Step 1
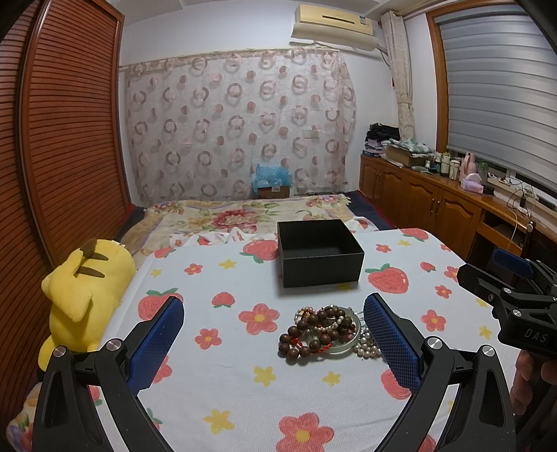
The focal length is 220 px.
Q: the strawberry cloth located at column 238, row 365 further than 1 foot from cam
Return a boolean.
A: False
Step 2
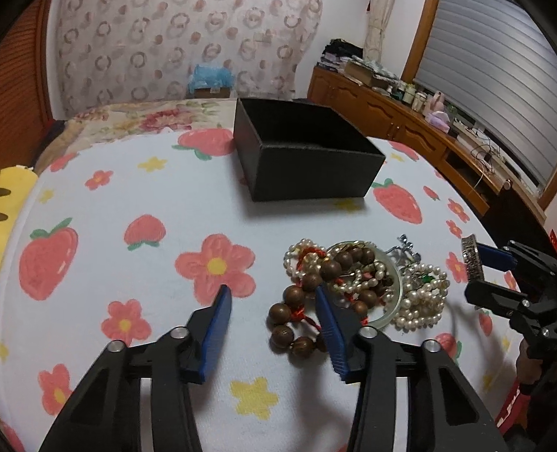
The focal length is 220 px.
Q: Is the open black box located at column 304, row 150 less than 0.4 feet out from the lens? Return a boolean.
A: False
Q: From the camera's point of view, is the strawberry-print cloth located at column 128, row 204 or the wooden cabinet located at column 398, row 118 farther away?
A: wooden cabinet
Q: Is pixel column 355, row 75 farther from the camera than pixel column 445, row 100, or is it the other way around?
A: pixel column 355, row 75
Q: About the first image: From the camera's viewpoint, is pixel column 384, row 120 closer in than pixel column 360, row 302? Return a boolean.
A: False
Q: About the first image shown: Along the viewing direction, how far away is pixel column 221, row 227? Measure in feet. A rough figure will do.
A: 4
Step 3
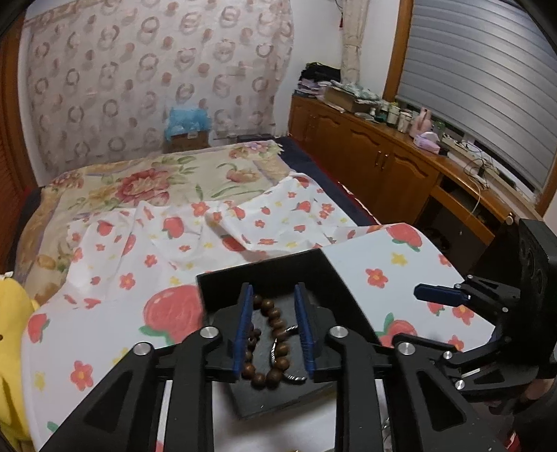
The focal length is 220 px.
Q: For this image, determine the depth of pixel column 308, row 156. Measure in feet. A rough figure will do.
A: 4
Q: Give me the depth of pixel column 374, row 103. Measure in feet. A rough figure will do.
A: 5
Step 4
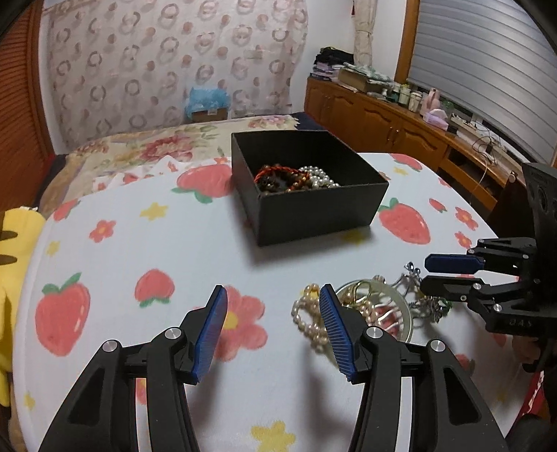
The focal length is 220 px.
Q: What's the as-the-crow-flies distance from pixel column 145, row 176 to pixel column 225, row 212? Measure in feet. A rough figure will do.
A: 2
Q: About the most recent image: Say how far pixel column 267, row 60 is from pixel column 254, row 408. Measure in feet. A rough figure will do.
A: 7
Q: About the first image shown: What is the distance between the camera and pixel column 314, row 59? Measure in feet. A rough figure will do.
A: 6
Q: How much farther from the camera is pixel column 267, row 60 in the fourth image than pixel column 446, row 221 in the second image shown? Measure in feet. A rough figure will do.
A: 4
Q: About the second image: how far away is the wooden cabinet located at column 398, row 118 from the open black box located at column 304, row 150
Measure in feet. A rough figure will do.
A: 5
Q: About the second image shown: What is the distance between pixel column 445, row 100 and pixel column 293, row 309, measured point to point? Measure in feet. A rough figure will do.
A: 6
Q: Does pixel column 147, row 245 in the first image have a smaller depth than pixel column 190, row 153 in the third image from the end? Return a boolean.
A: False
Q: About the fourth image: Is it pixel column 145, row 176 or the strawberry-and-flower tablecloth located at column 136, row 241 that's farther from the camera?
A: pixel column 145, row 176
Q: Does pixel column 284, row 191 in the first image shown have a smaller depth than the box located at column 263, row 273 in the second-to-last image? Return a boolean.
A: False
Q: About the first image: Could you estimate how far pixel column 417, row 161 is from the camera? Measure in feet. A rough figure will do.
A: 5
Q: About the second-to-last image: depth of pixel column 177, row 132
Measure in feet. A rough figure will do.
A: 5
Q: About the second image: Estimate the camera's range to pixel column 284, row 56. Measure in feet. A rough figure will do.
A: 5
